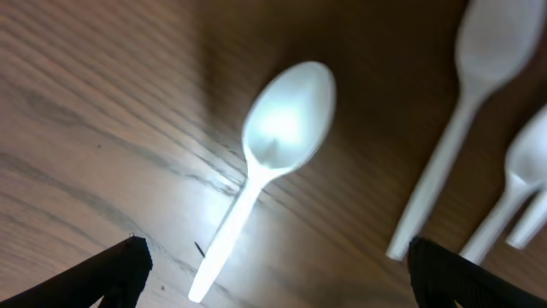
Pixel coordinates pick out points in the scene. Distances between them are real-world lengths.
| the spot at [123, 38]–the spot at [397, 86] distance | 14 cm |
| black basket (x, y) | Black basket not found |
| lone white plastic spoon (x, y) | [286, 124] |
